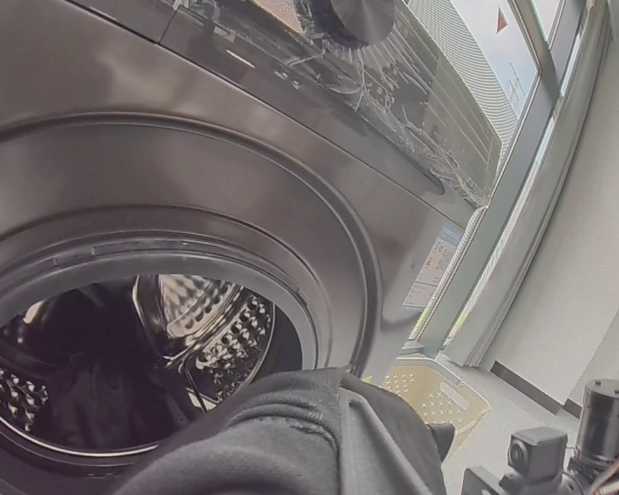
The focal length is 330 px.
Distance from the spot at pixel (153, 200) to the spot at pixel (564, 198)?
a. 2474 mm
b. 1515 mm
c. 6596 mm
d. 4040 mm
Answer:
a.
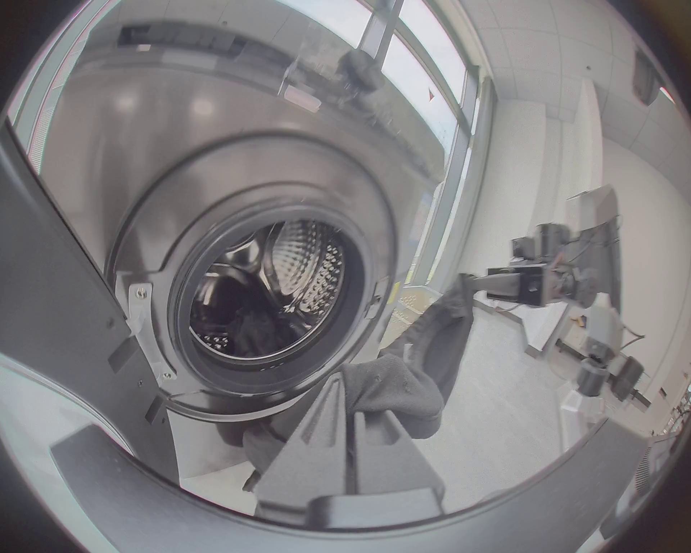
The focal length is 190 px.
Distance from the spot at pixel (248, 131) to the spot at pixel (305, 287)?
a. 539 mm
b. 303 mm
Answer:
a.
